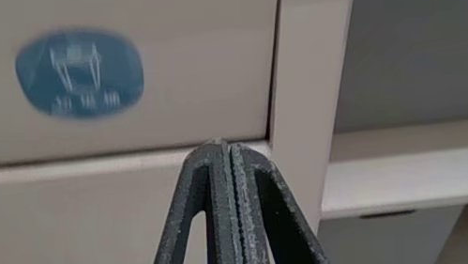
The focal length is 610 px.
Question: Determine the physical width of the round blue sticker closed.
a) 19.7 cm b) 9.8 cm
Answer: b)

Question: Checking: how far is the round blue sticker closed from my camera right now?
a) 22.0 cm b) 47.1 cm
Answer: b)

